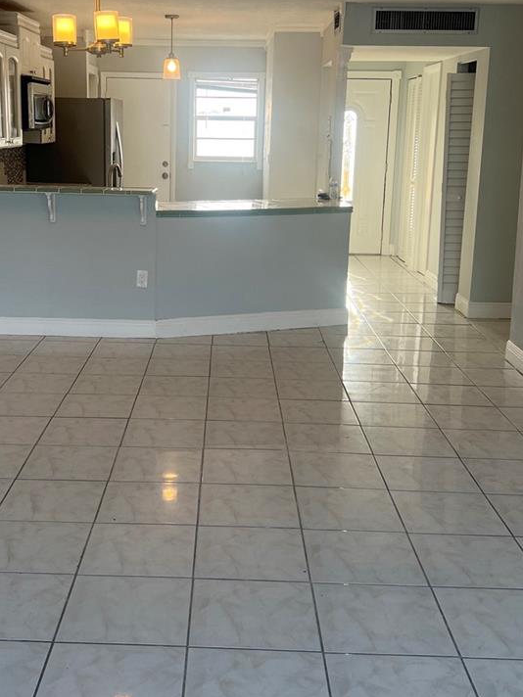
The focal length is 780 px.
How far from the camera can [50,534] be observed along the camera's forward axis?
2.73m

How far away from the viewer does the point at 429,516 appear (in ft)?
9.87

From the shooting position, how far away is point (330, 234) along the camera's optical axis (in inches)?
218

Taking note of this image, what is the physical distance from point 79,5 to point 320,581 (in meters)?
4.93

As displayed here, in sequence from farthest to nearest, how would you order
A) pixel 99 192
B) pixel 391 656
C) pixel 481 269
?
pixel 481 269 → pixel 99 192 → pixel 391 656

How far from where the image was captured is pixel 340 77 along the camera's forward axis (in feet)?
19.0

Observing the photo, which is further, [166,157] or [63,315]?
[166,157]

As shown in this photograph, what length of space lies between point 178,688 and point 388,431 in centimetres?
199

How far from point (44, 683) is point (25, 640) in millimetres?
190

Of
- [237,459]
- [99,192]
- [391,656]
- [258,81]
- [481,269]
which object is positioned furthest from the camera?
[258,81]

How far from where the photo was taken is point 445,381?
4.60 m

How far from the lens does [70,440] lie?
11.5 feet

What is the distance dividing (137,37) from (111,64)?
496 mm

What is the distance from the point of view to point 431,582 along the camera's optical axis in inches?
102

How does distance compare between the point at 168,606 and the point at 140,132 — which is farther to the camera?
the point at 140,132

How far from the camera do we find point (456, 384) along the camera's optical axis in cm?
455

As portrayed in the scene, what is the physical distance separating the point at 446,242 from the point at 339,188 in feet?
3.22

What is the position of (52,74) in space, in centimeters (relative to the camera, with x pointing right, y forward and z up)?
(-180, 646, 236)

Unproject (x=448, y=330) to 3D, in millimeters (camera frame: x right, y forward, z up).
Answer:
(1334, 5726, 140)

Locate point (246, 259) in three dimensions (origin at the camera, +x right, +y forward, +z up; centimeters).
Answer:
(-11, 531, 61)

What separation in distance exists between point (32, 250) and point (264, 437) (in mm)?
2327

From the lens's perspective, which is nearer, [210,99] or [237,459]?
[237,459]

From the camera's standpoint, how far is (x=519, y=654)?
89.5 inches
